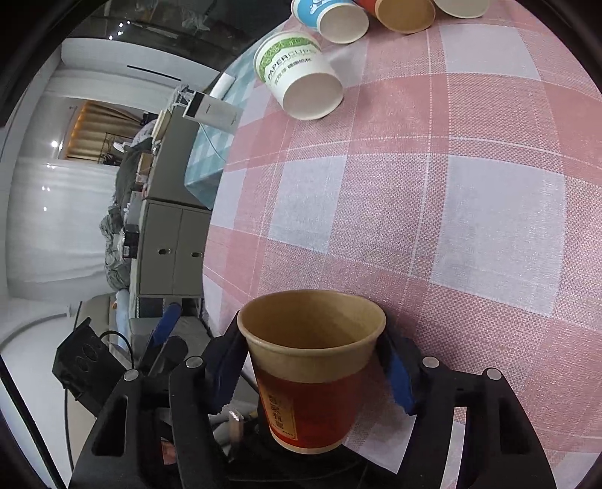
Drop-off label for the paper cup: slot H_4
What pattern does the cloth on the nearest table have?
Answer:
It has a checked pattern of pink and white squares with thin pale lines.
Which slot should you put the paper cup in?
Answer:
The paper cup should go in slot H_4.
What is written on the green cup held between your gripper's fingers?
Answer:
The cup between your fingers isn't green; it is red with a brown band around the top.
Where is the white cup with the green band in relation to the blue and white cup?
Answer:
It is next to the blue and white cup, on the table.
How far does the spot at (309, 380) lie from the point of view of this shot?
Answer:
0.081 meters, roughly.
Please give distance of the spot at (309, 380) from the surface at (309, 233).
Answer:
About 0.119 meters apart.
